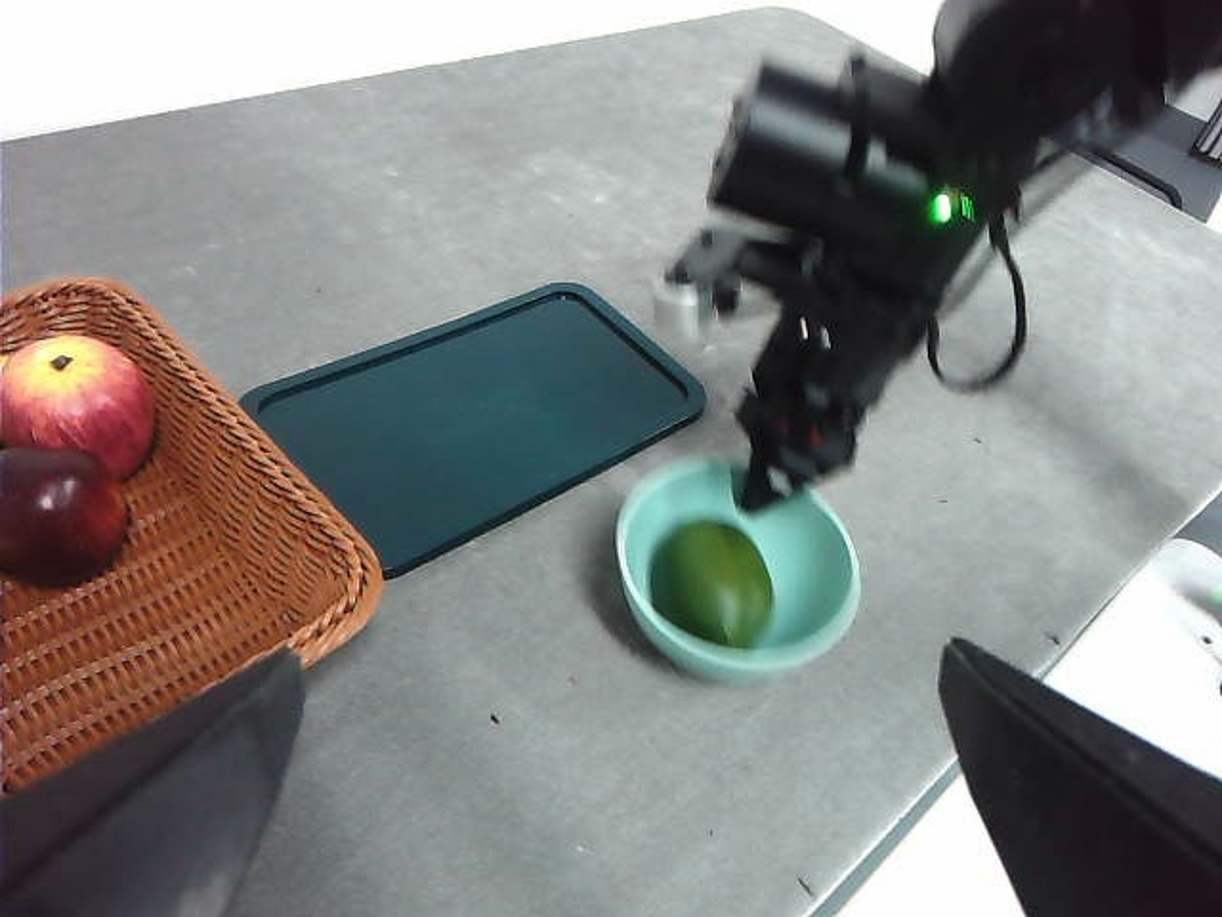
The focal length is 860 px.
**Does the teal bowl or the maroon fruit at pixel <58, 518> sit farther from the camera? Answer in a sentence.**
Of the teal bowl and the maroon fruit at pixel <58, 518>, the one farther from the camera is the teal bowl.

**would the avocado be more than 20 cm across
Return a boolean.**
False

